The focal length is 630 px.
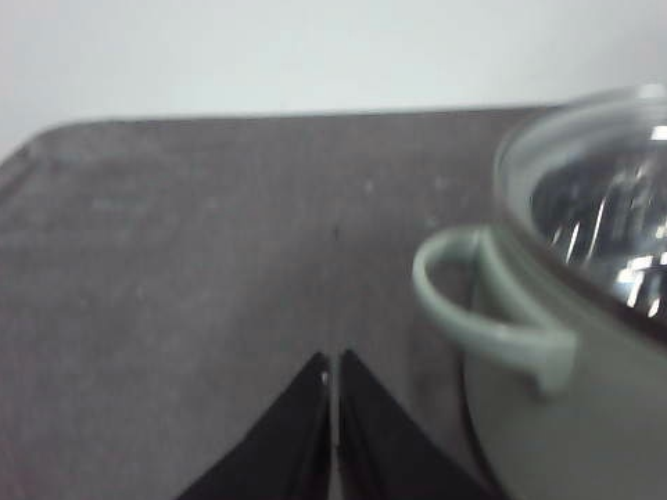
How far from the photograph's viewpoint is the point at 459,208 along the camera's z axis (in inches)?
21.15

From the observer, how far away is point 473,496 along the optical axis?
0.078m

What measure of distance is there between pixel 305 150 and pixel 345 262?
0.744 feet

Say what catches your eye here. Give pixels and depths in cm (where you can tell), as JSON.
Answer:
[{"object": "steamer", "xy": [630, 290]}, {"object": "grey table mat", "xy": [158, 276], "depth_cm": 46.7}]

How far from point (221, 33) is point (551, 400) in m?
0.608

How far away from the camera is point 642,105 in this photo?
0.328 meters

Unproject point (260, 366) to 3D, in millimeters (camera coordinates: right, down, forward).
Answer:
(-44, 69, 380)

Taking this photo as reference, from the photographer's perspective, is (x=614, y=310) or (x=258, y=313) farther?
(x=258, y=313)

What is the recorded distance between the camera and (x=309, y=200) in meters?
0.561

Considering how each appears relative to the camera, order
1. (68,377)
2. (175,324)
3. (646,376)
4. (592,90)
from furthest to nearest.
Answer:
(592,90) → (175,324) → (68,377) → (646,376)

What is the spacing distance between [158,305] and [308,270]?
108 millimetres

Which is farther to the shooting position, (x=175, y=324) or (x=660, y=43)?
(x=660, y=43)

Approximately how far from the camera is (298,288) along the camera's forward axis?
446mm

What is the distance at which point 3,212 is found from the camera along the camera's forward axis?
56.5 cm

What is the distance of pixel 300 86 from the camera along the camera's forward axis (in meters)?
0.740

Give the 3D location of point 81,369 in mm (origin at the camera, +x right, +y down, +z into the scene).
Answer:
(-151, 71, 386)

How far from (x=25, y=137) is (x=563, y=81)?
0.654 meters

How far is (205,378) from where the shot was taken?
37.3 centimetres
